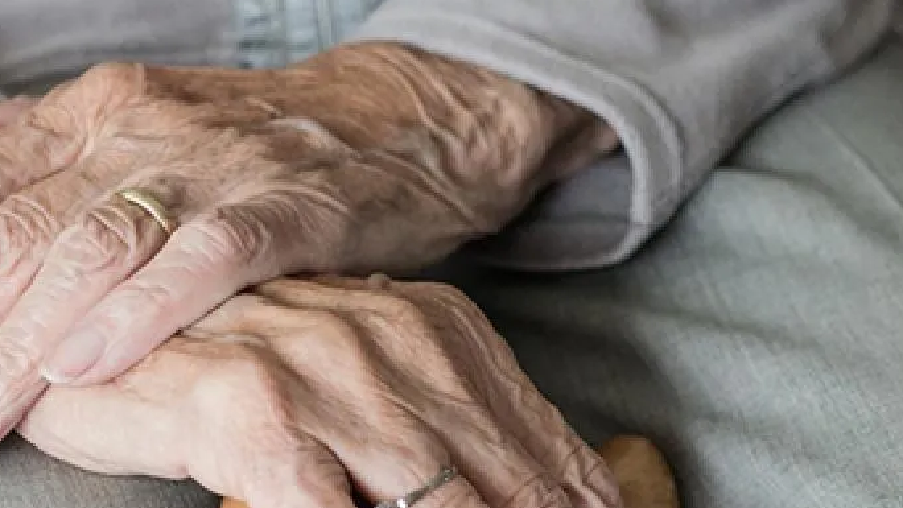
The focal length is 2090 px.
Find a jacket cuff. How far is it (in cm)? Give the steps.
Position in the image: (590, 194)
Edges: (391, 5), (647, 235)
Size in the image = sqrt((647 - 391)^2 + (235 - 5)^2) = 344 px
True size: about 9.2 cm
Distance from the camera = focal length * true size / size in the image = 2090 * 9.2 / 344 = 55.9 cm
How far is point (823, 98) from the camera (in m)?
0.59
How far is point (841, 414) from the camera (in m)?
0.51
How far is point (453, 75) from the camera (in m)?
0.56
